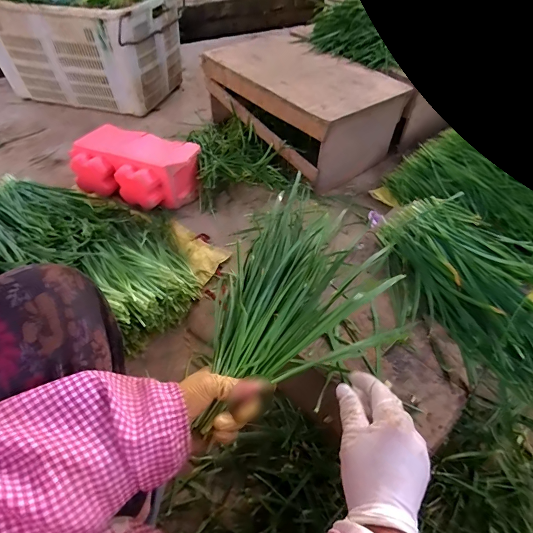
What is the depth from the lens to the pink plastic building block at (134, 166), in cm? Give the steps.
Opposite edges: (69, 153), (197, 182)
True size across the view ≈ 39.6 cm
Apparent size = √((197 − 69)² + (182 − 153)²) = 131 px
Focal length ≈ 360 px
Distance from the camera = focal length × true size ÷ apparent size = 360 × 39.6 ÷ 131 = 108.8 cm
